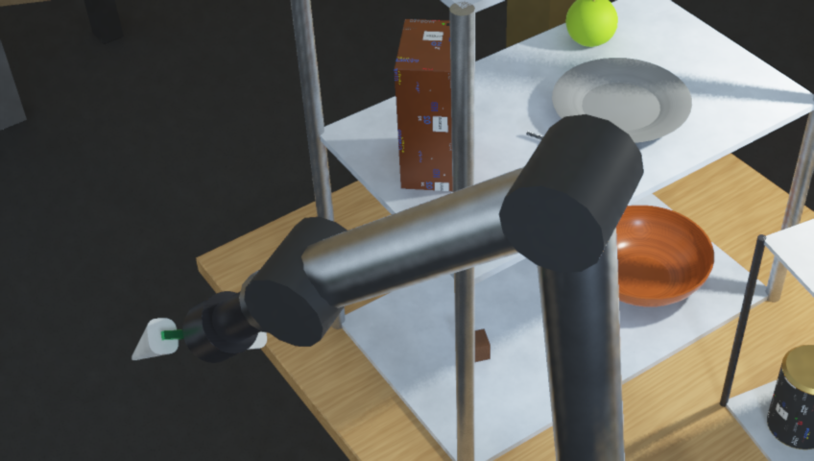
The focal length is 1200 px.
The photo places the box at (x=424, y=106) at a depth of 1.20 m.
Between the surface at (x=759, y=372) and the surface at (x=296, y=109), the more distant from the lens is the surface at (x=296, y=109).
Measured from the camera, the bowl at (x=660, y=256) is 1.64 m away.
